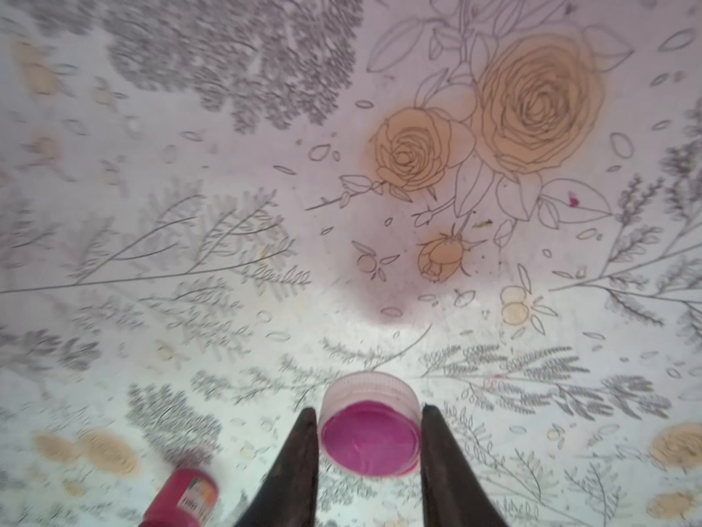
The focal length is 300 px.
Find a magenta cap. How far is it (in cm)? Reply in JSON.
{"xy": [368, 425], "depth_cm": 8.4}
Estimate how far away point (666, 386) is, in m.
0.12
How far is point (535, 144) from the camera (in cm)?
9.6
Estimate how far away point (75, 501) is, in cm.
17.8
